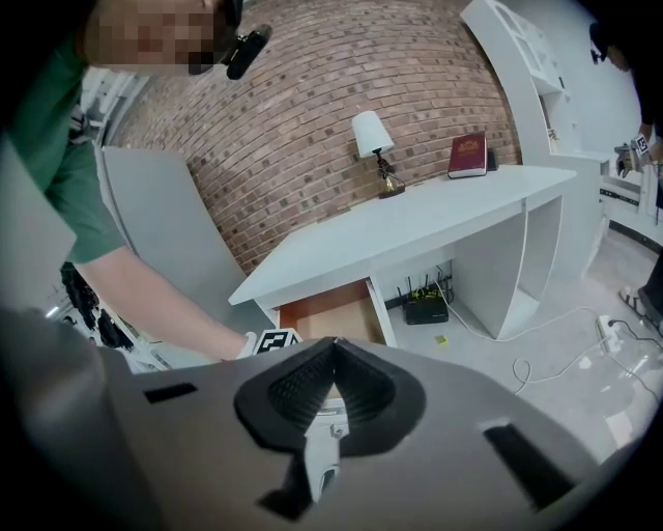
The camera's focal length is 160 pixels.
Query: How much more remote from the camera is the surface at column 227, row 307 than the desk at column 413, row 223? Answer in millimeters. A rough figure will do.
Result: Just about 372 millimetres.
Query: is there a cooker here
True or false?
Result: False
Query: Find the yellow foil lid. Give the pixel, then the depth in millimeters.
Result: I can't see the yellow foil lid here.
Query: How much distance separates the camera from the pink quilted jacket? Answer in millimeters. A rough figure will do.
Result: I'd need a view that shows the pink quilted jacket, and this one doesn't.
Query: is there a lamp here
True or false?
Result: True
